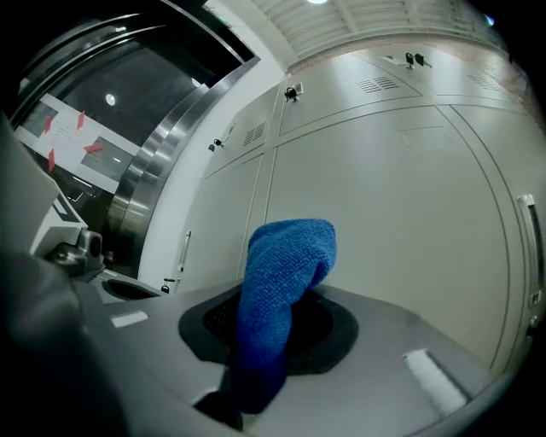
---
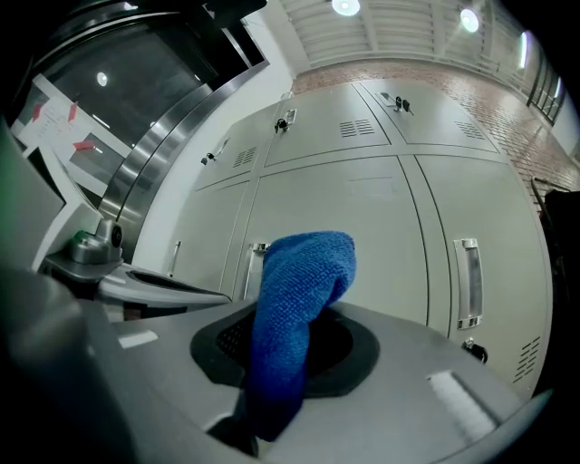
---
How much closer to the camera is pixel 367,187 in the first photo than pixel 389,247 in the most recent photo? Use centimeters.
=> 3.1 cm
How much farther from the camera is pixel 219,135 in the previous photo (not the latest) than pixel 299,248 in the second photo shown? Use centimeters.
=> 42.8 cm
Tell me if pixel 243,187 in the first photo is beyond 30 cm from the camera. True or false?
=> False
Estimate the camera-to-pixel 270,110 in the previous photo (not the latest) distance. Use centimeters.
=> 30.5 cm
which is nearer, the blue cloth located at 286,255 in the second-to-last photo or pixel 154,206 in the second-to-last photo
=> The blue cloth located at 286,255 in the second-to-last photo
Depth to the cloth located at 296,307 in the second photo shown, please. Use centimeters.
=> 6.1 cm
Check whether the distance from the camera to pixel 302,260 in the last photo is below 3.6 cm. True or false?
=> False
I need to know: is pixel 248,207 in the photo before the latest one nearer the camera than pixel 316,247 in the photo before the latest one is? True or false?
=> False
